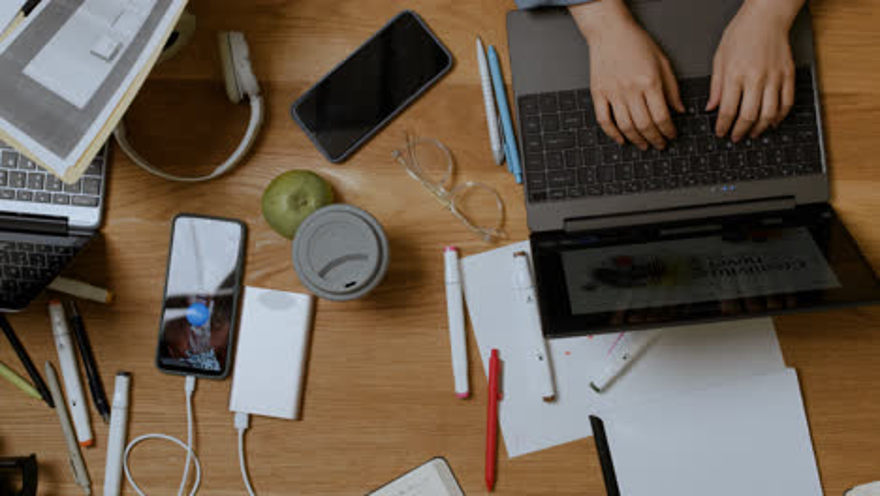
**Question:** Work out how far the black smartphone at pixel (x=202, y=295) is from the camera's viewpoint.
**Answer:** 76.5 cm.

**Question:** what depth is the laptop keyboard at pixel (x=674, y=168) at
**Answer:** 73.2 cm.

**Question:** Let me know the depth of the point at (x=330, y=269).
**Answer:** 69.8 cm.

